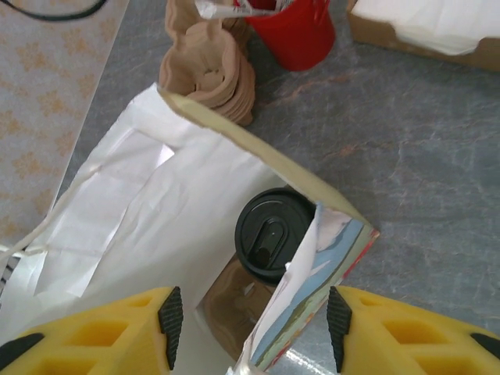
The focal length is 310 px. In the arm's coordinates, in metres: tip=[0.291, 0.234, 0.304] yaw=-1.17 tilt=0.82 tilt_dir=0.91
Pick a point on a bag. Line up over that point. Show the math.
Bag: at (141, 196)
Where the gripper would land: (292, 290)
Error right in the image: about -0.126 m
Error up in the image: about 0.057 m
Image right, in the arm's axes = (cos(yaw), sin(yaw)) = (cos(-1.17), sin(-1.17)) = (0.390, -0.921)
Image up, in the arm's axes = (-sin(yaw), cos(yaw)) = (0.921, 0.390)
Move = error right * image right + error up * image up = -0.126 * (0.390, -0.921) + 0.057 * (0.921, 0.390) = (0.003, 0.138) m
Target = tip + move = (0.291, 0.234) + (0.003, 0.138) = (0.294, 0.372) m
Length of the move = sqrt(0.003^2 + 0.138^2) = 0.138 m
Lined up before moving (within 0.02 m)? 0.138 >= 0.02, so no
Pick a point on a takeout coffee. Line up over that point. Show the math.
Takeout coffee: at (269, 230)
Where the gripper would land: (292, 290)
Error right in the image: about -0.066 m
Error up in the image: about 0.038 m
Image right, in the arm's axes = (cos(yaw), sin(yaw)) = (cos(-1.17), sin(-1.17)) = (0.390, -0.921)
Image up, in the arm's axes = (-sin(yaw), cos(yaw)) = (0.921, 0.390)
Move = error right * image right + error up * image up = -0.066 * (0.390, -0.921) + 0.038 * (0.921, 0.390) = (0.009, 0.076) m
Target = tip + move = (0.291, 0.234) + (0.009, 0.076) = (0.300, 0.310) m
Length of the move = sqrt(0.009^2 + 0.076^2) = 0.077 m
Lined up before moving (within 0.02 m)? 0.077 >= 0.02, so no
